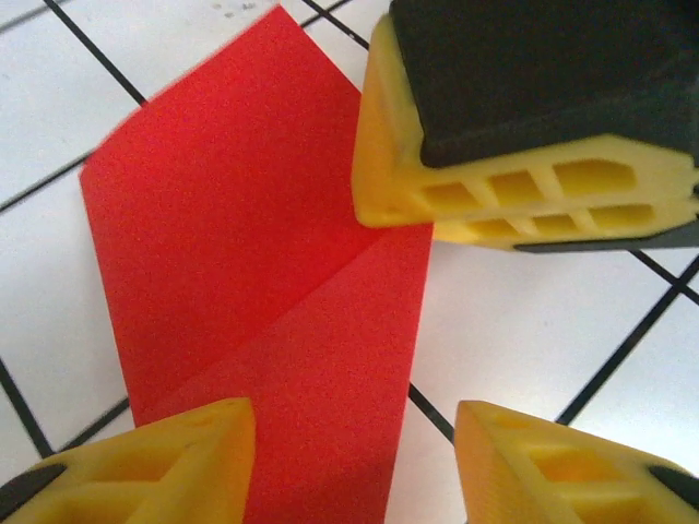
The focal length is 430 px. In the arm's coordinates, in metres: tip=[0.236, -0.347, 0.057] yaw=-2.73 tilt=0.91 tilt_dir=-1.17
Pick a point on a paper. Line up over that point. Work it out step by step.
Paper: at (252, 229)
Going straight down, the gripper lands at: (351, 435)
Gap right in the picture ≈ -0.035 m
Gap up in the picture ≈ 0.068 m
Picture right, in the arm's axes = (cos(yaw), sin(yaw)) = (cos(-2.73), sin(-2.73)) = (-0.916, -0.400)
Picture up, in the arm's axes = (-sin(yaw), cos(yaw)) = (0.400, -0.916)
Move = gap right · picture right + gap up · picture up = -0.035 · (-0.916, -0.400) + 0.068 · (0.400, -0.916) = (0.059, -0.048) m
New position = tip + move = (0.236, -0.347) + (0.059, -0.048) = (0.295, -0.395) m
Distance to move = √(0.059² + (-0.048)²) = 0.076 m
Lined up already (within 0.02 m)? 0.076 ≥ 0.02, so no
